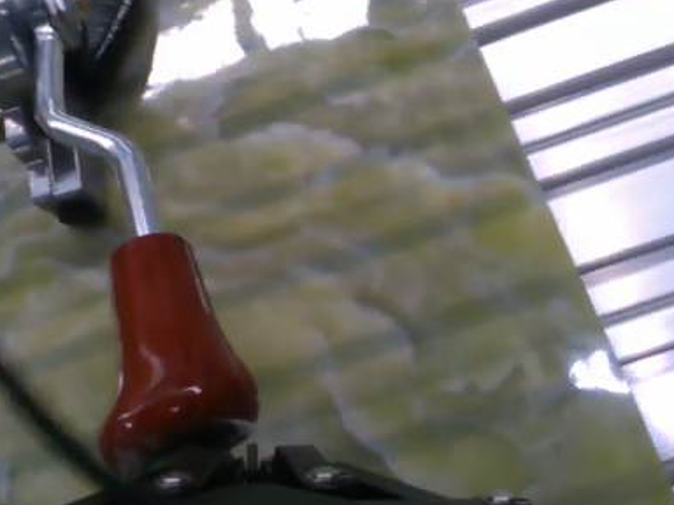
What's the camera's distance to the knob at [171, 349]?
21.9cm
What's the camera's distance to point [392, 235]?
34.6cm
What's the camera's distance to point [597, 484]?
31.1cm
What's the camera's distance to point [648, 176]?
34.5cm
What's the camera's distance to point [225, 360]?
22.8cm
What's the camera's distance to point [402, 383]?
32.7cm
